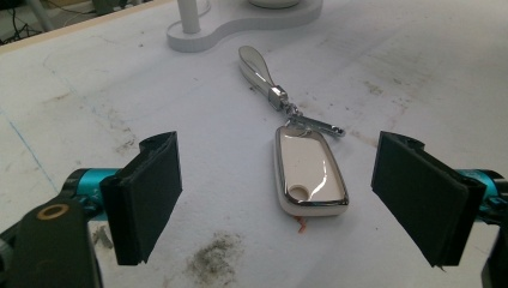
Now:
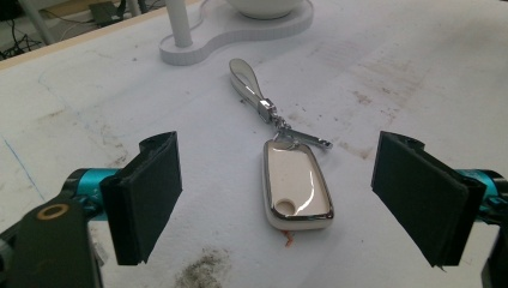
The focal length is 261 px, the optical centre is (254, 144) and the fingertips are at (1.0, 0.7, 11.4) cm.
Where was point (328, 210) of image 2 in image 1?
[343, 197]
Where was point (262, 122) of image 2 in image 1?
[272, 109]
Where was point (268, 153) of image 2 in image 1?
[281, 139]
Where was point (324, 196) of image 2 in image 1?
[338, 182]
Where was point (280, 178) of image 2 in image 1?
[293, 164]
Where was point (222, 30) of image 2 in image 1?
[230, 18]
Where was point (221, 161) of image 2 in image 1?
[231, 147]
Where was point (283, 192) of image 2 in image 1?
[296, 178]
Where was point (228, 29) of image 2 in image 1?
[236, 17]
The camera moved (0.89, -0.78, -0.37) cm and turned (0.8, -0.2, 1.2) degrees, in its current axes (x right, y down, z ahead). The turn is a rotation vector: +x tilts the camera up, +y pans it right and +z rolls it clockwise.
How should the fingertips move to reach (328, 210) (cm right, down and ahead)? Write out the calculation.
Match in image 1: (343, 197)
Lens distortion: small
With the camera's turn undone = (343, 197) rotated by (-0.8, 0.2, -1.2) degrees = (345, 199)
Parallax in x = 345 - 328 = 17 px
Pixels from centre = 345 - 254 = 91 px
Depth = (focal length × move right - pixels from centre × move ahead) / parallax = (261 × 0.89 - 91 × (-0.37)) / 17 = (232.29 - (-33.67)) / 17 = 265.96 / 17 = 15.6 cm
Right of the camera = (x - centre x) × depth / focal length = (328 - 254) × 15.6 / 261 = 4.4 cm
Down from the camera = (y - centre y) × depth / focal length = (210 - 144) × 15.6 / 261 = 3.9 cm
Offset = (right, down, depth) - fingertips = (4.4, 3.9, 15.6) - (1.0, 0.7, 11.4) = (3.4, 3.2, 4.2) cm
Between the fingers? no
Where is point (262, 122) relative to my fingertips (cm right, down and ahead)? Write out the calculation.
Match in image 1: (272, 109)
Lens distortion: small
With the camera's turn undone = (272, 109) rotated by (-0.8, 0.2, -1.2) degrees = (272, 112)
Parallax in x = 272 - 262 = 10 px
Pixels from centre = 272 - 254 = 18 px
Depth = (focal length × move right - pixels from centre × move ahead) / parallax = (261 × 0.89 - 18 × (-0.37)) / 10 = (232.29 - (-6.66)) / 10 = 238.95 / 10 = 23.9 cm
Right of the camera = (x - centre x) × depth / focal length = (262 - 254) × 23.9 / 261 = 0.7 cm
Down from the camera = (y - centre y) × depth / focal length = (122 - 144) × 23.9 / 261 = -2.0 cm
Offset = (right, down, depth) - fingertips = (0.7, -2.0, 23.9) - (1.0, 0.7, 11.4) = (-0.3, -2.7, 12.5) cm
Between the fingers? no
